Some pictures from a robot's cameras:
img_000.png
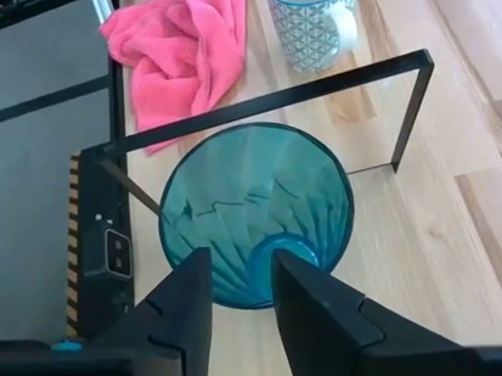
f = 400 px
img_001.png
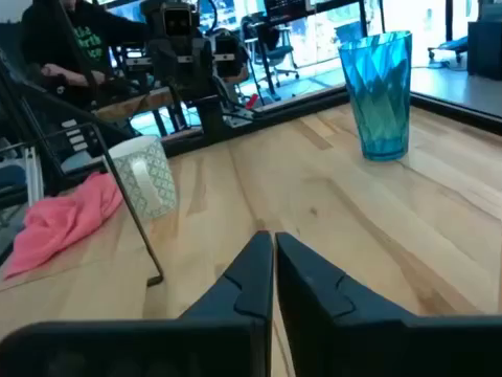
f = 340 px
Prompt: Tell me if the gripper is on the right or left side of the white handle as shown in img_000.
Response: left

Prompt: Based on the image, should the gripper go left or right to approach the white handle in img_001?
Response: left

